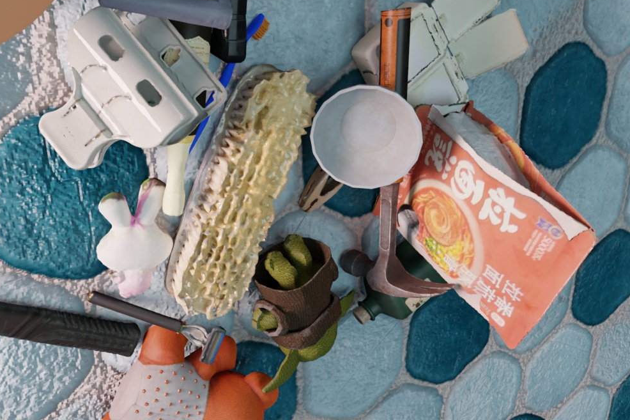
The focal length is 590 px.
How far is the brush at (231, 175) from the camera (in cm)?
60.1
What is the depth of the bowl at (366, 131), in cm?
58.2
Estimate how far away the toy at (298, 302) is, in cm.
66.2
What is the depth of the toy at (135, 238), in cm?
58.1
